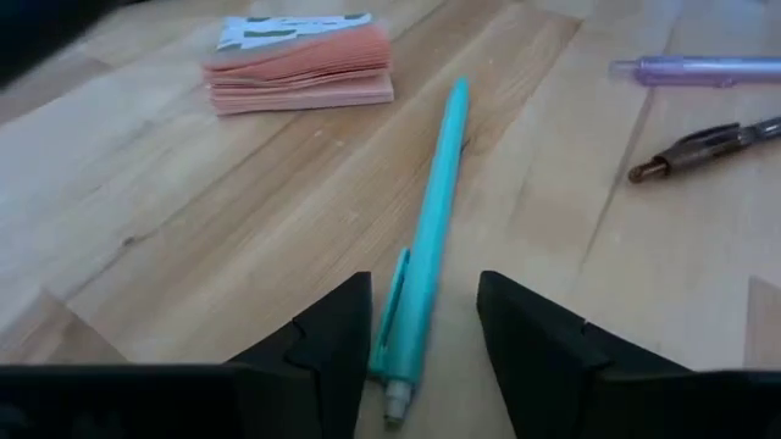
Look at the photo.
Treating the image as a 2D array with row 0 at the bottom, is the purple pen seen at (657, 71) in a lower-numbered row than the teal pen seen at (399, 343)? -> no
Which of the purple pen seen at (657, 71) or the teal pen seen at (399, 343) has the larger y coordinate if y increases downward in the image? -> the teal pen
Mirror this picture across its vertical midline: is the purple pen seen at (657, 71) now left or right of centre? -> left
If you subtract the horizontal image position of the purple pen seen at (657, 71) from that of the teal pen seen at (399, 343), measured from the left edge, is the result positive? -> no
